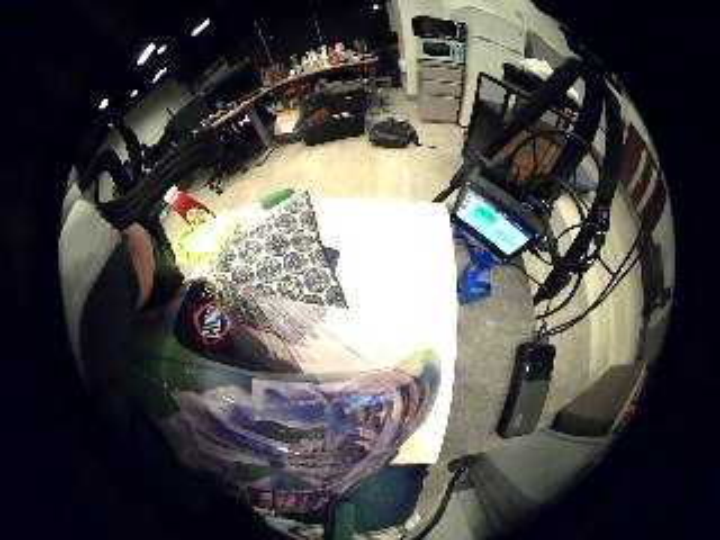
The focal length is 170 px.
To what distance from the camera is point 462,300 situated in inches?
8.56

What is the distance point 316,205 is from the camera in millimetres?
333

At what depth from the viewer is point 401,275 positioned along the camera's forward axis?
9.82 inches

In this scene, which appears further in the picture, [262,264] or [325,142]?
[325,142]

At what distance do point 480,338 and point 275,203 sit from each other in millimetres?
458

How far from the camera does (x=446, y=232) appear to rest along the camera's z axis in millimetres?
255

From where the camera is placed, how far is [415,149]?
1119mm

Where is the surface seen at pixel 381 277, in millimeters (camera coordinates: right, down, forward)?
(24, 27, 255)

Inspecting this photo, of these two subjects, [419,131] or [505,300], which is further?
[419,131]

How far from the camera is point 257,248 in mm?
226

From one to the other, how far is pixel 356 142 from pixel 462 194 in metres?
1.418

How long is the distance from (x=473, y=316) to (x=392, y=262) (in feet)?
0.481

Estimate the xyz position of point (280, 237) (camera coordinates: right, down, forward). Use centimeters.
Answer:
(-13.2, -3.5, 24.4)

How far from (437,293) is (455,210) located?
0.453ft

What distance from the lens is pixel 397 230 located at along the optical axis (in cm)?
27.5

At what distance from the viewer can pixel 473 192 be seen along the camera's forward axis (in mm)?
195

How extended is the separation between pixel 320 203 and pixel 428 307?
0.913 feet

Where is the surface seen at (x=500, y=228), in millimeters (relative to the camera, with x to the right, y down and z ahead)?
(191, -45, 197)

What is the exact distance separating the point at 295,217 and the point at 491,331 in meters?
0.354

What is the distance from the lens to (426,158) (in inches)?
42.29
